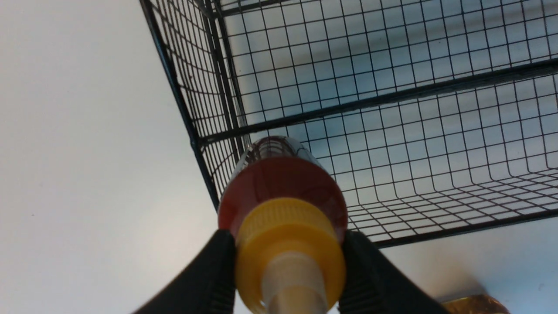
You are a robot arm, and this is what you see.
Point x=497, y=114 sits 30.4 centimeters from the camera.
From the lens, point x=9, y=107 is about 30.3 centimeters away.
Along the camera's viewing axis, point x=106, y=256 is 31.6 centimeters out.
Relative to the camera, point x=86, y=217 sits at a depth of 31.2 centimeters.
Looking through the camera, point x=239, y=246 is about 10.7 centimeters away.
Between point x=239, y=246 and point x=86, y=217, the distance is 25.0 centimeters.
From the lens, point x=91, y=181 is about 30.9 centimeters away.
